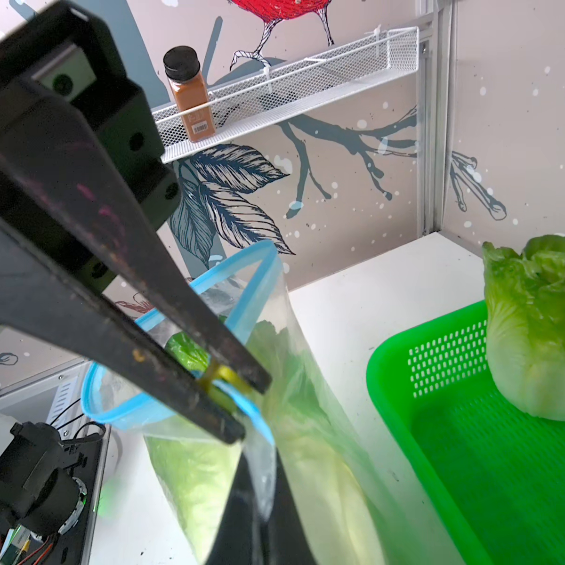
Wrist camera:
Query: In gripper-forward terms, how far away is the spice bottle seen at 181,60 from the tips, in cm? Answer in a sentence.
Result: The axial distance from the jaws to the spice bottle seen at 181,60 is 38.8 centimeters.
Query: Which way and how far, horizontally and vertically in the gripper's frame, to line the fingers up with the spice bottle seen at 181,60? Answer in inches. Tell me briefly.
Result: You'd move 3.7 inches left and 5.4 inches up.
